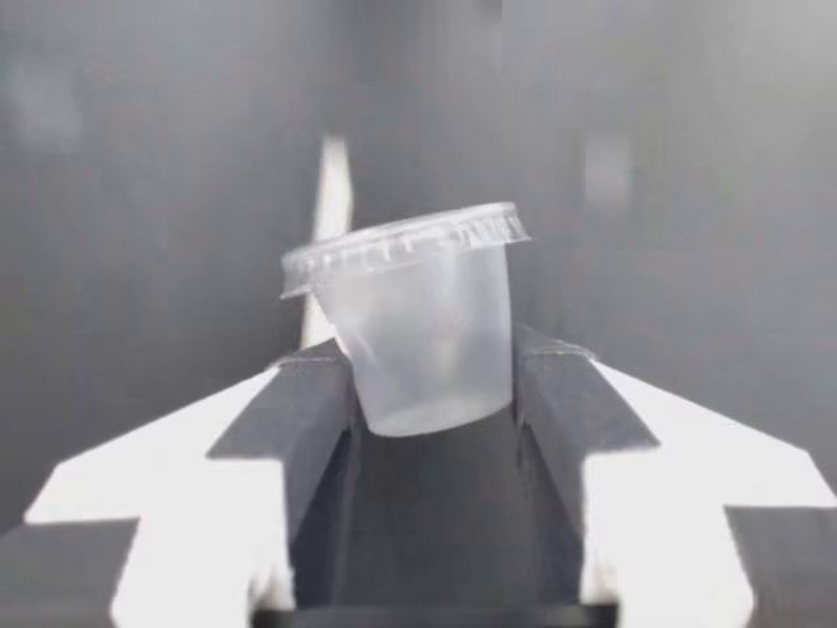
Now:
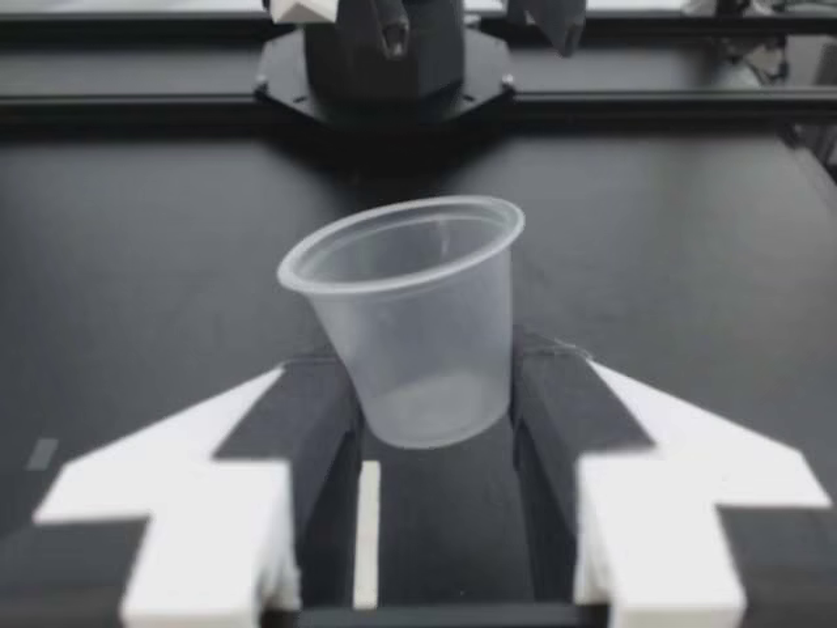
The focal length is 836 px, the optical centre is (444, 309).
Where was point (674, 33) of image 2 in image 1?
out of view
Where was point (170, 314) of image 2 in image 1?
out of view
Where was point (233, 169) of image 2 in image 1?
out of view
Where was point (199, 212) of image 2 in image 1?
out of view
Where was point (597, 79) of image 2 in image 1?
out of view
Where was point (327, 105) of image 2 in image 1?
out of view
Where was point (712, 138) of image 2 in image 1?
out of view
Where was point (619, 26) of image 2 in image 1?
out of view
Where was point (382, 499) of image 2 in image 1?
[350, 205]
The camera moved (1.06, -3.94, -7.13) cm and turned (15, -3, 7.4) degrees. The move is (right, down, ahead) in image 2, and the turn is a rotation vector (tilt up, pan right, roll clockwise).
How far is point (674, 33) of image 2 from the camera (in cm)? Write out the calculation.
In image 1: out of view, so can't triangulate
Depth by eye: about 75.0 cm
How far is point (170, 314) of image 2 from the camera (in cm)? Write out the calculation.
In image 1: out of view, so can't triangulate
Depth by eye: about 46.2 cm
